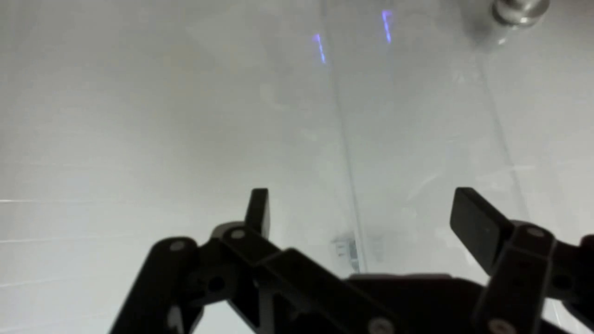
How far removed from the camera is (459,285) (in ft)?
0.305

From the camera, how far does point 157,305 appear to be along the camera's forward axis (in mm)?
85

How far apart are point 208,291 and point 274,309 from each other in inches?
0.99

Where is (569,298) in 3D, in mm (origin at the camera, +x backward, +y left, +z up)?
(-113, -90, -43)

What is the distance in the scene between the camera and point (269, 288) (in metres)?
0.097

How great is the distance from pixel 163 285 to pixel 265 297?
29 millimetres

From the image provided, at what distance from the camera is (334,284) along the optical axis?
8.4cm

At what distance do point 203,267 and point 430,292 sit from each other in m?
0.070

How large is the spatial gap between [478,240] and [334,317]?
9.6 centimetres

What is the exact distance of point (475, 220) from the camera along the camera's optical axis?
147 millimetres

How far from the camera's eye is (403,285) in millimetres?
94

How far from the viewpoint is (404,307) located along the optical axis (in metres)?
0.089

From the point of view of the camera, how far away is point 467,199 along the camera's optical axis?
15.6 cm

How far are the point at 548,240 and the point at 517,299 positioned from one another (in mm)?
45

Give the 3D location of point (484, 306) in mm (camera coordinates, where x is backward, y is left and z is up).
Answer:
(-80, -43, -32)

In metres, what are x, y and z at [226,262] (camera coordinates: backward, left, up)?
(-0.113, 0.024, -0.031)

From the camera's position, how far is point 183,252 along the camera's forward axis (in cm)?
10.9
